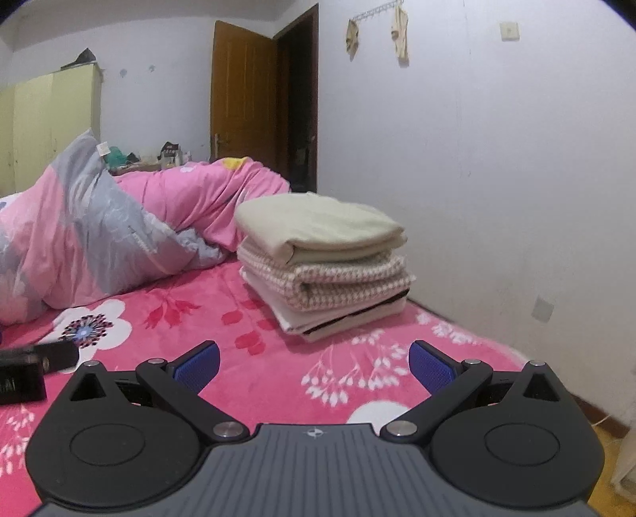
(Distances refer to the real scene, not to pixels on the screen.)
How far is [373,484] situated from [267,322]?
508 mm

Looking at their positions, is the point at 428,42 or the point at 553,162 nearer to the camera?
the point at 553,162

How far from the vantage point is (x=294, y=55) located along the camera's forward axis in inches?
80.67

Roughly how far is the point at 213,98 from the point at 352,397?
7.352ft

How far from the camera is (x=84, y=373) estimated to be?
0.07m

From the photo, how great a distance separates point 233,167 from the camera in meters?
0.78

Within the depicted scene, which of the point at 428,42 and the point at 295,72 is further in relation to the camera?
the point at 295,72

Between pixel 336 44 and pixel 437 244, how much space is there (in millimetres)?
1396

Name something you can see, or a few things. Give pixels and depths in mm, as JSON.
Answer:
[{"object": "bed", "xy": [254, 370], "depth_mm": 409}]

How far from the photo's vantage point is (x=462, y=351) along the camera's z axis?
43.1cm

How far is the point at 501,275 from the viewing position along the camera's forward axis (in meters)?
1.03

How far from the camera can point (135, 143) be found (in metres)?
1.98

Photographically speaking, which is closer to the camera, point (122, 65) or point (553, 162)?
point (553, 162)

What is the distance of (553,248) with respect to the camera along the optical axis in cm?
80.3

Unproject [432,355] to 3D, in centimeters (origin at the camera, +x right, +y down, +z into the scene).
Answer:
(4.7, 3.2, 11.1)

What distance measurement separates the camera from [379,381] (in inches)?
14.99

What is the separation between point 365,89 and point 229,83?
3.787 ft

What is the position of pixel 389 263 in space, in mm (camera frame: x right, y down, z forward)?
(119, -18, 473)
